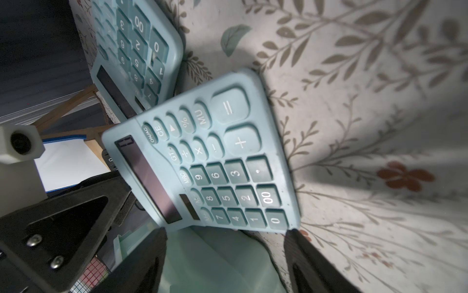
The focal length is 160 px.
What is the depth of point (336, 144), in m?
0.078
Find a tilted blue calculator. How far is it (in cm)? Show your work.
Position in the image: (203, 164)
Edges: (177, 96), (221, 227)
Span in the image = √((221 − 177)² + (227 − 96)²) = 138 px
True span ≈ 11.6 cm
Distance from the camera = focal length × true span ÷ span in the image = 160 × 11.6 ÷ 138 = 13.4 cm
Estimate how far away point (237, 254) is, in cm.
19.2
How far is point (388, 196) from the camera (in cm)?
7.5
